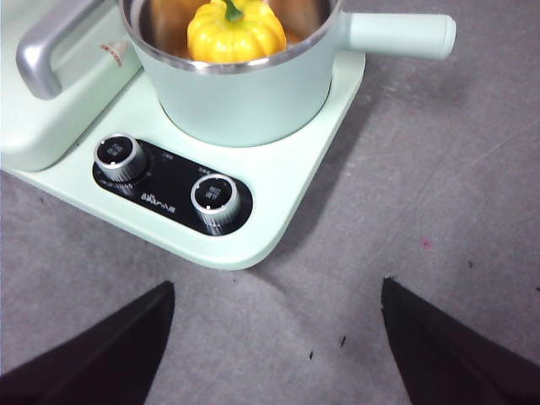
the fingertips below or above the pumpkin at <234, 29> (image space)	below
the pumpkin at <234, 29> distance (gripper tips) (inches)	9.6
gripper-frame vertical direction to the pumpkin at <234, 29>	up
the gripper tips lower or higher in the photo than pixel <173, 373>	higher
